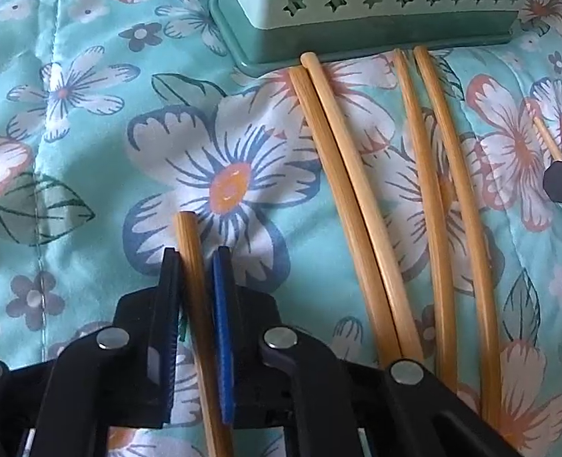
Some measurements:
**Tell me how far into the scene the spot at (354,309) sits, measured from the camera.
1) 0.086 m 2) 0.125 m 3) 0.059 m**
2

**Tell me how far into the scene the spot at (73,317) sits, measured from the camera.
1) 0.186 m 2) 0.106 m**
2

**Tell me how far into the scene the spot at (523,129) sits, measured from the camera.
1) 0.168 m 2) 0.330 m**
1

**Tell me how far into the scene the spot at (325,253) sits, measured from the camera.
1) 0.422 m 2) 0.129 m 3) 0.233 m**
2

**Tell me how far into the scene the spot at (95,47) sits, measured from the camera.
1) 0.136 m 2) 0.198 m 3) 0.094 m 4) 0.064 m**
1

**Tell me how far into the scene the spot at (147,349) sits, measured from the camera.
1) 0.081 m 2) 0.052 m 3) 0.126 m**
1

